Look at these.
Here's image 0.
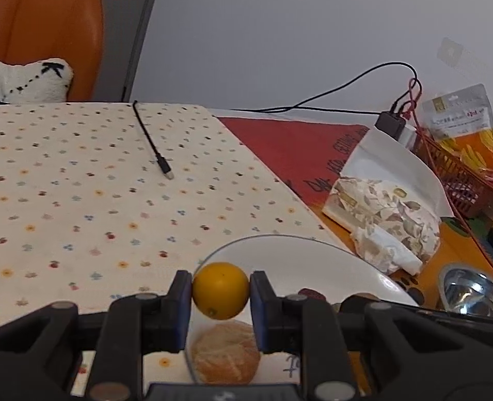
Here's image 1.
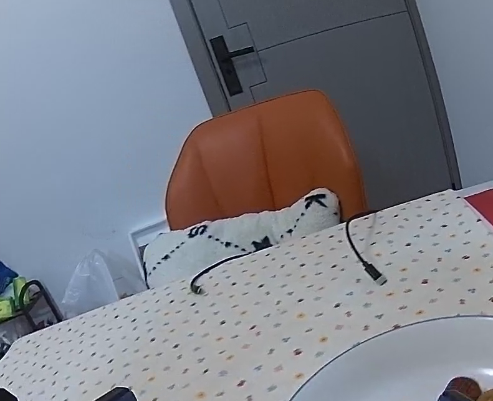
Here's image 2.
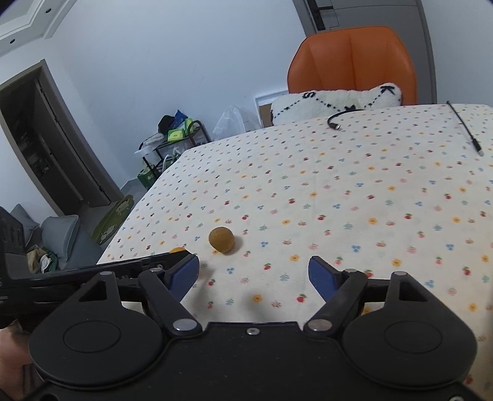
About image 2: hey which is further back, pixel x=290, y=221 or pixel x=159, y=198 That would be pixel x=159, y=198.
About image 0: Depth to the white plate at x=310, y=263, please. It's roughly 12.4 inches from the lens.
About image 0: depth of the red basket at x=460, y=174 The red basket at x=460, y=174 sits about 24.9 inches away.
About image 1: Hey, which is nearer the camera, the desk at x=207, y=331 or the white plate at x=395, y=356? The white plate is nearer.
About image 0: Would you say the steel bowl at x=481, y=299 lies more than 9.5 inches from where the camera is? Yes.
